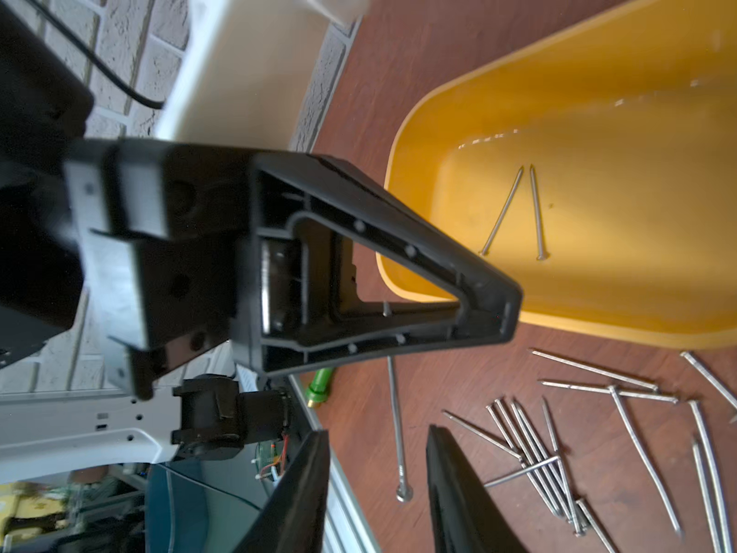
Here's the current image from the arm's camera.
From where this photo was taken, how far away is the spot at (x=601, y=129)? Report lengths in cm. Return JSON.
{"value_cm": 20.4}

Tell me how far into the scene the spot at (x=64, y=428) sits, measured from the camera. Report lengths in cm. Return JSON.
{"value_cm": 30.9}

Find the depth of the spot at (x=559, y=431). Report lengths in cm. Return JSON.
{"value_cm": 20.4}

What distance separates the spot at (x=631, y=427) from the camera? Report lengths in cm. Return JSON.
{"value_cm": 17.6}

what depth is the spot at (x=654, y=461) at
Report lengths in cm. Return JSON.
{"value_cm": 16.8}

